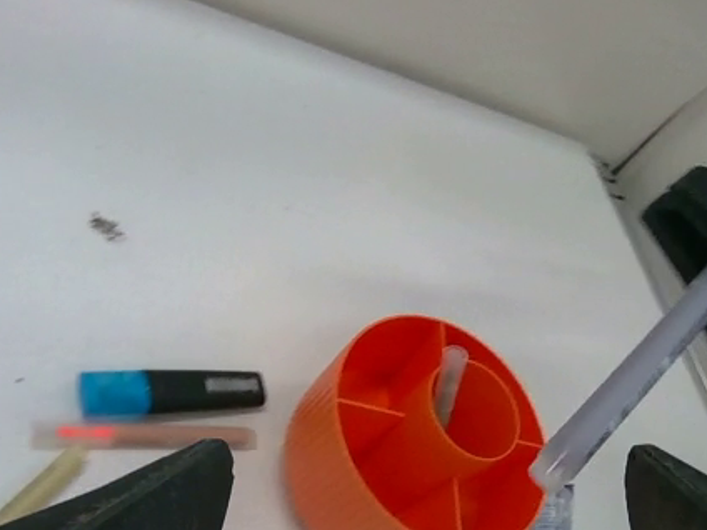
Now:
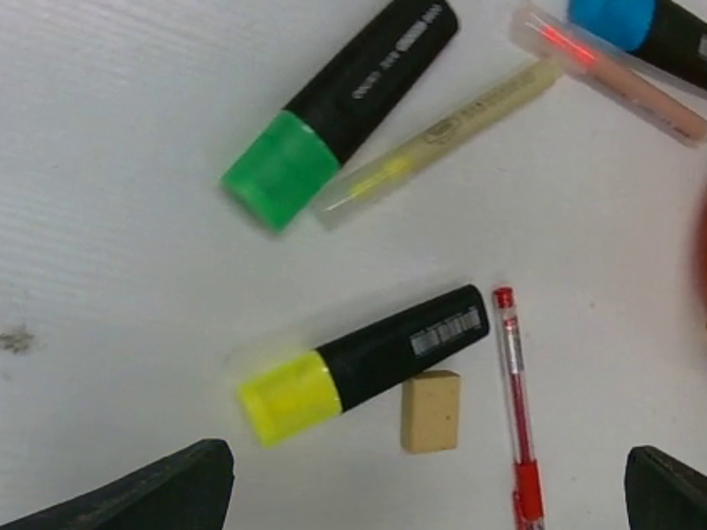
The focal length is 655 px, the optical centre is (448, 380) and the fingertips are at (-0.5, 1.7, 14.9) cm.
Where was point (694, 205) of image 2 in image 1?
[276, 488]
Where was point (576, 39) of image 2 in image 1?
[93, 425]
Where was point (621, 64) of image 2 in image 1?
[148, 423]
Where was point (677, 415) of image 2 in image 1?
out of view
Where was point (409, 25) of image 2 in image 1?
out of view
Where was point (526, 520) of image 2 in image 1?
out of view
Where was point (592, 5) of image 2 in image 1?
[90, 400]
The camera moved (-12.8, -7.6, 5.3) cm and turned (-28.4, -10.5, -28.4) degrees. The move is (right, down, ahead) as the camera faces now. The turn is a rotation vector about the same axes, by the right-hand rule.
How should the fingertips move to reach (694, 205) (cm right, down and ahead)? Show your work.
Same point in image 1: (276, 488)
Lens distortion: small
Without the rotation = (276, 488) rotated by (28.4, 10.5, 28.4) degrees = (441, 98)
Parallax in x = 441 - 694 = -253 px
Pixels from centre = 441 - 448 = -7 px
Depth = (focal length * move right - pixels from centre * move ahead) / parallax = (655 * (-12.8) - (-7) * 5.3) / (-253) = (-8384 - (-37.1)) / (-253) = -8346.9 / (-253) = 33.0 cm
Right of the camera = (x - centre x) * depth / focal length = (694 - 448) * 33.0 / 655 = 12.4 cm
Down from the camera = (y - centre y) * depth / focal length = (205 - 380) * 33.0 / 655 = -8.8 cm
Offset = (right, down, depth) - fingertips = (12.4, -8.8, 33.0) - (-0.5, 1.7, 14.9) = (12.9, -10.5, 18.1) cm
Would the fingertips close on that exact spot? no
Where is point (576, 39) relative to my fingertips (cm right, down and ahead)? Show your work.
Same point in image 1: (93, 425)
Lens distortion: small
Without the rotation = (93, 425) rotated by (28.4, 10.5, 28.4) degrees = (298, -63)
Parallax in x = 298 - 576 = -278 px
Pixels from centre = 298 - 448 = -150 px
Depth = (focal length * move right - pixels from centre * move ahead) / parallax = (655 * (-12.8) - (-150) * 5.3) / (-278) = (-8384 - (-795)) / (-278) = -7589 / (-278) = 27.3 cm
Right of the camera ≈ 5.4 cm
Down from the camera ≈ -14.4 cm
Offset = (right, down, depth) - fingertips = (5.4, -14.4, 27.3) - (-0.5, 1.7, 14.9) = (5.9, -16.1, 12.4) cm
Would the fingertips close on that exact spot? no
